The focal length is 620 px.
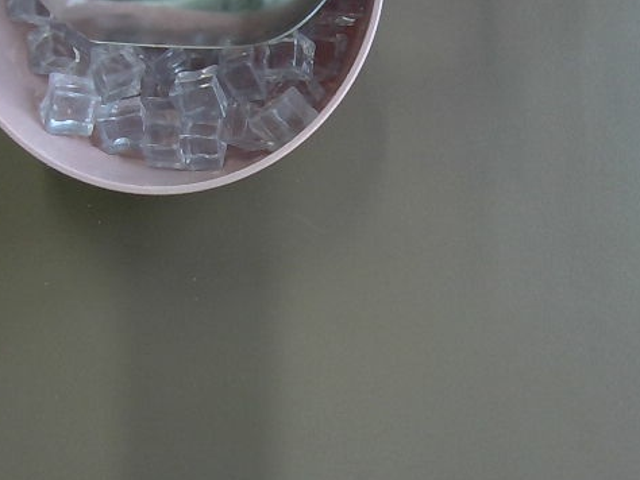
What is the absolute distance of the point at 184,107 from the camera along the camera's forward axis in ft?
1.05

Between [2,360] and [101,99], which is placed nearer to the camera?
[101,99]

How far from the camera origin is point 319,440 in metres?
0.38

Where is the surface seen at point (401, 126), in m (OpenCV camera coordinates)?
(0.049, -0.068, 0.370)

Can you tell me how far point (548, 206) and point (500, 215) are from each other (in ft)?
0.09

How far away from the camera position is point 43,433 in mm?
384

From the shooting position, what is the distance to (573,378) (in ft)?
1.20

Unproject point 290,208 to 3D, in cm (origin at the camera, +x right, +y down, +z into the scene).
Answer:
(-1.7, -1.9, 37.4)

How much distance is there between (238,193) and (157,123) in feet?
0.23

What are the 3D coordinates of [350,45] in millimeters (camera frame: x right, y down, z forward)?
(15, -97, 307)

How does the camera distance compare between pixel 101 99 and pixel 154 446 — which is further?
pixel 154 446

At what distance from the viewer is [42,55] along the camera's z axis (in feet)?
1.05

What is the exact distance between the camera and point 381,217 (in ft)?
1.22

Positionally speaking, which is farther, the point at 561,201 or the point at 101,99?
the point at 561,201

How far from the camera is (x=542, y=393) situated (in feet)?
1.21

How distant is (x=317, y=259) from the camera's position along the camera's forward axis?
37.4 cm

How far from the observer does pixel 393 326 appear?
372 millimetres

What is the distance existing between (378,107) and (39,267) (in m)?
0.23

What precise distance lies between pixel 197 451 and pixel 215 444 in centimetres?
1.1

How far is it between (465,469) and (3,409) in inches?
11.06

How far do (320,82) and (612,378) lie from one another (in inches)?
9.46
